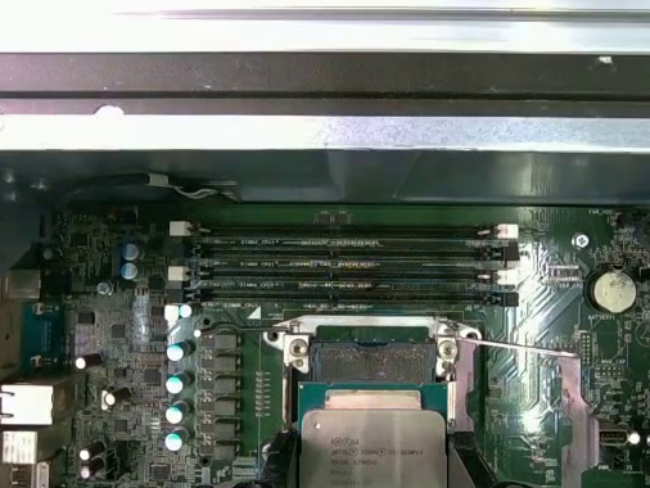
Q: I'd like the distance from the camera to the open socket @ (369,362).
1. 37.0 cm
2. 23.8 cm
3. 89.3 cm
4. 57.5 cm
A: 2
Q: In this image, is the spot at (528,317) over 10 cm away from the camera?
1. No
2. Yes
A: 2
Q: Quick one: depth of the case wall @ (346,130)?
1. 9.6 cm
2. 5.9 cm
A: 1
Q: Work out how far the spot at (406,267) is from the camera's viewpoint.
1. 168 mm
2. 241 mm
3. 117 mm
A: 2
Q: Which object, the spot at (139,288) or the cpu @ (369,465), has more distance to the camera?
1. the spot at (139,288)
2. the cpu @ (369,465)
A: 1
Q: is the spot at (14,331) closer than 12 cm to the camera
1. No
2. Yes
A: 1
